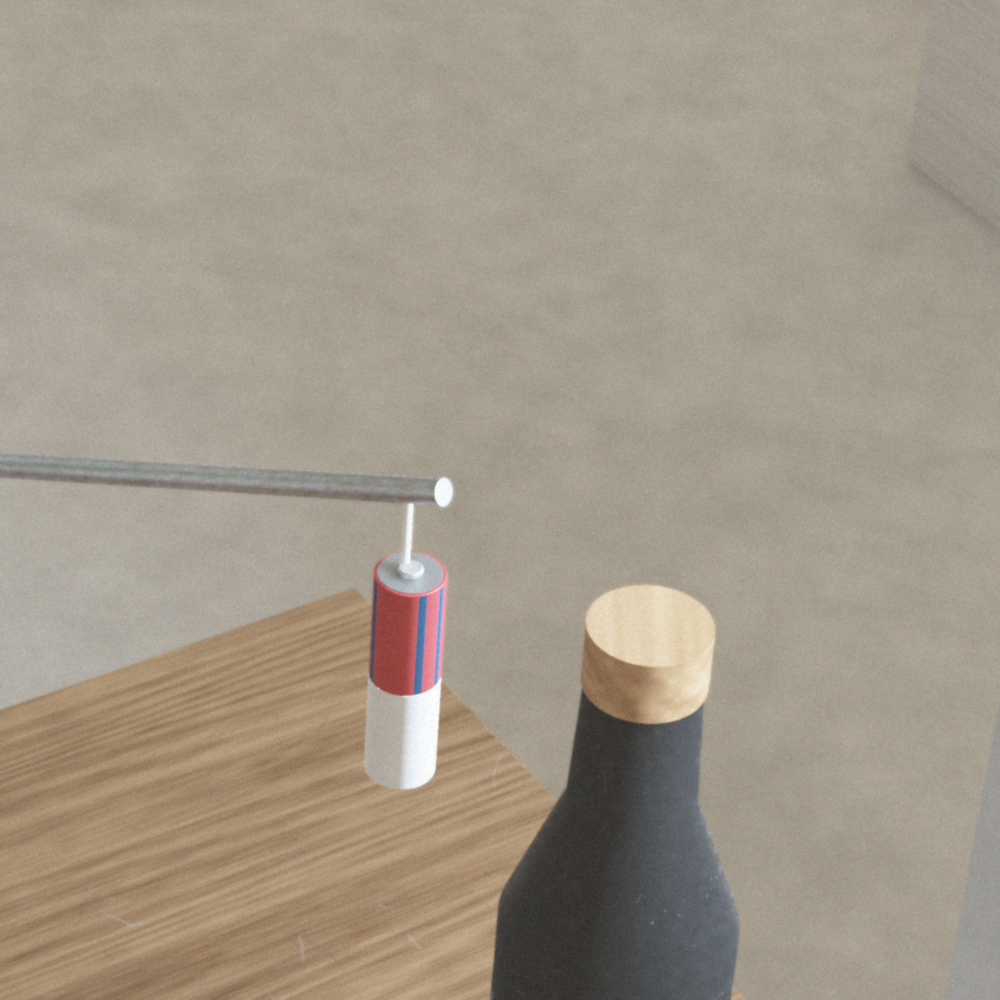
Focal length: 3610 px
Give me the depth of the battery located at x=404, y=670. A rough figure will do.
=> It's 0.7m away.
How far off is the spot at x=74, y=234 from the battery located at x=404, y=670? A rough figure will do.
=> approx 2.3m
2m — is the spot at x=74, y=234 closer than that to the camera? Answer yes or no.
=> No.
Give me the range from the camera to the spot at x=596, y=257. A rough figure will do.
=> The spot at x=596, y=257 sits about 3.0m away.
